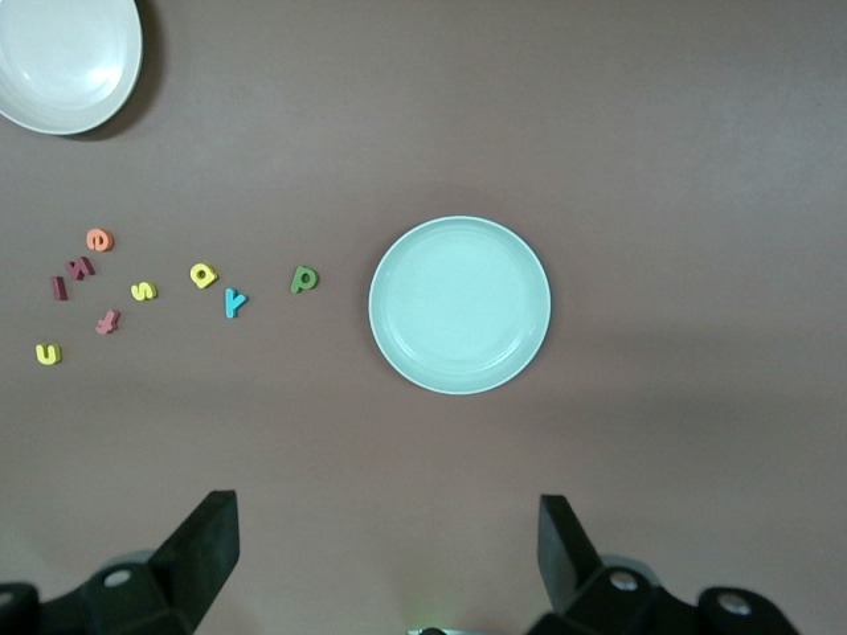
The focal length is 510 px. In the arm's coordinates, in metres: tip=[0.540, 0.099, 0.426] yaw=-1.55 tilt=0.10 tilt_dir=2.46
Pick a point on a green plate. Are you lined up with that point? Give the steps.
Green plate: at (459, 290)
Where the gripper would land: (436, 301)
Error right in the picture: about 0.026 m
Error up in the picture: about 0.012 m
Picture right, in the arm's axes = (cos(yaw), sin(yaw)) = (cos(-1.55), sin(-1.55)) = (0.021, -1.000)
Picture up, in the arm's axes = (-sin(yaw), cos(yaw)) = (1.000, 0.021)
Move = error right * picture right + error up * picture up = 0.026 * (0.021, -1.000) + 0.012 * (1.000, 0.021) = (0.013, -0.026) m
New position = tip + move = (0.540, 0.099) + (0.013, -0.026) = (0.553, 0.073) m
Length of the move = sqrt(0.013^2 + (-0.026)^2) = 0.029 m
Lined up (within 0.02 m)? 0.029 >= 0.02, so no
